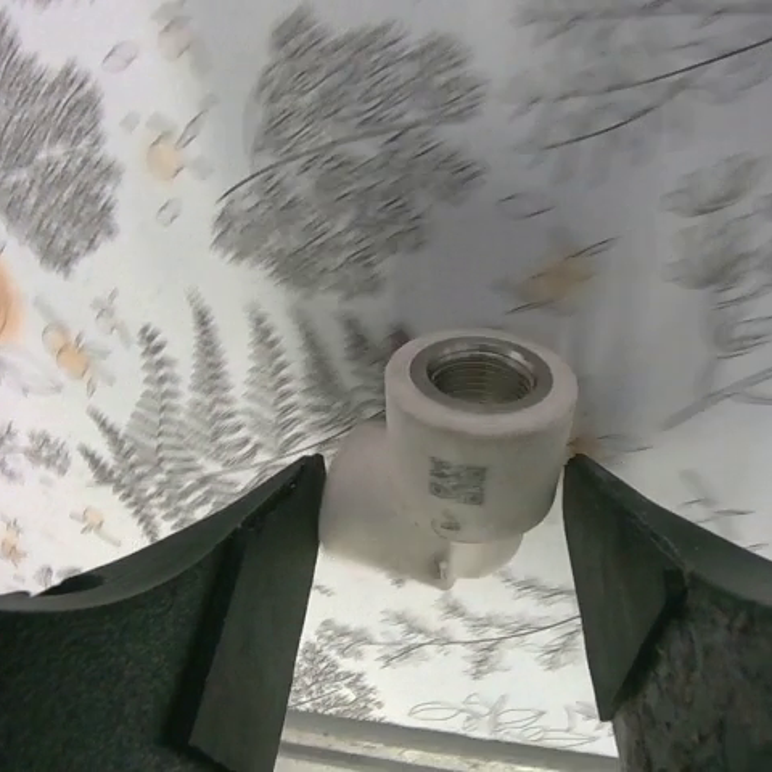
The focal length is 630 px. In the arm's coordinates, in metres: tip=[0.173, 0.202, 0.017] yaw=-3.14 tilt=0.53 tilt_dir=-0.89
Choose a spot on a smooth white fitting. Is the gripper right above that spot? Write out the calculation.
Smooth white fitting: pixel (483, 427)
Where the gripper would land: (443, 471)
Gap right in the picture ≈ 0.017 m
Gap up in the picture ≈ 0.028 m
Picture right, in the arm's axes = (cos(yaw), sin(yaw)) = (cos(-3.14), sin(-3.14)) = (-1.000, -0.002)
Picture up, in the arm's axes = (-sin(yaw), cos(yaw)) = (0.002, -1.000)
Move = gap right * picture right + gap up * picture up = 0.017 * (-1.000, -0.002) + 0.028 * (0.002, -1.000) = (-0.017, -0.028) m
Target = tip + move = (0.173, 0.202) + (-0.017, -0.028) = (0.156, 0.174) m
Length of the move = sqrt((-0.017)^2 + (-0.028)^2) = 0.033 m
Lined up (within 0.02 m)? 0.033 >= 0.02, so no
